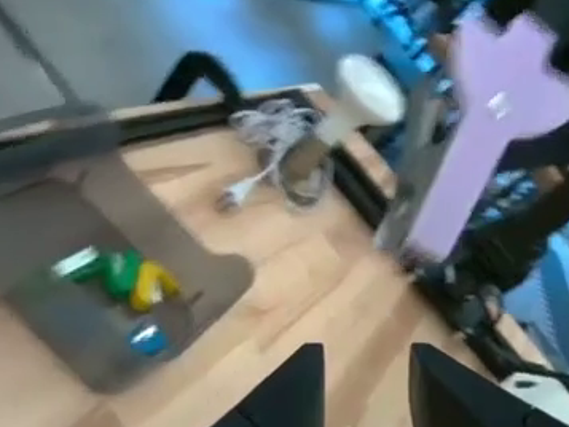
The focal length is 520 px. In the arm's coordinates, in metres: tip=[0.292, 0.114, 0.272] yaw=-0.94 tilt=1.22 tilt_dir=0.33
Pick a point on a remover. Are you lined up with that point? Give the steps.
Remover: at (478, 118)
Where the gripper would land if lowered straight down: below the picture
Error right in the picture ~ -0.002 m
Error up in the picture ~ 0.040 m
Picture right, in the arm's axes = (cos(yaw), sin(yaw)) = (cos(-0.94), sin(-0.94)) = (0.590, -0.808)
Picture up, in the arm's axes = (-sin(yaw), cos(yaw)) = (0.808, 0.590)
Move = error right * picture right + error up * picture up = -0.002 * (0.590, -0.808) + 0.040 * (0.808, 0.590) = (0.031, 0.025) m
New position = tip + move = (0.292, 0.114) + (0.031, 0.025) = (0.323, 0.139) m
Length of the move = sqrt(0.031**2 + 0.025**2) = 0.040 m
Lined up (within 0.02 m)? 0.040 >= 0.02, so no
